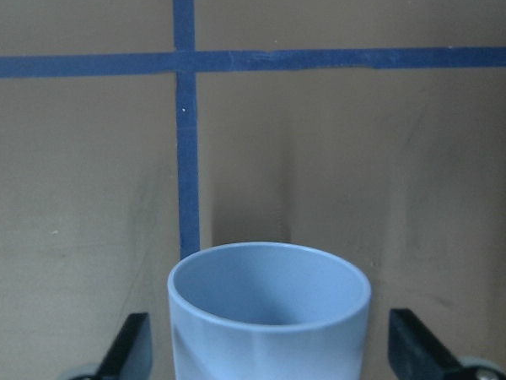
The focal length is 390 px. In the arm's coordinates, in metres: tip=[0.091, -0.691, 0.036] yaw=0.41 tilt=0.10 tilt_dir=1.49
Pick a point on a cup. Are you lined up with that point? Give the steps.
Cup: pixel (263, 310)
Where the gripper would land: (267, 319)
Offset right in the picture ≈ 0.001 m
Offset up in the picture ≈ -0.003 m
Picture right, in the arm's axes = (cos(yaw), sin(yaw)) = (cos(0.41), sin(0.41)) = (0.917, 0.399)
Picture up, in the arm's axes = (-sin(yaw), cos(yaw)) = (-0.399, 0.917)
Move = offset right · picture right + offset up · picture up = 0.001 · (0.917, 0.399) + (-0.003) · (-0.399, 0.917) = (0.002, -0.002) m
Target = tip + move = (0.091, -0.691) + (0.002, -0.002) = (0.093, -0.693) m
Distance to move = √(0.002² + (-0.002)²) = 0.003 m
Lined up (within 0.02 m)? 0.003 < 0.02, so yes
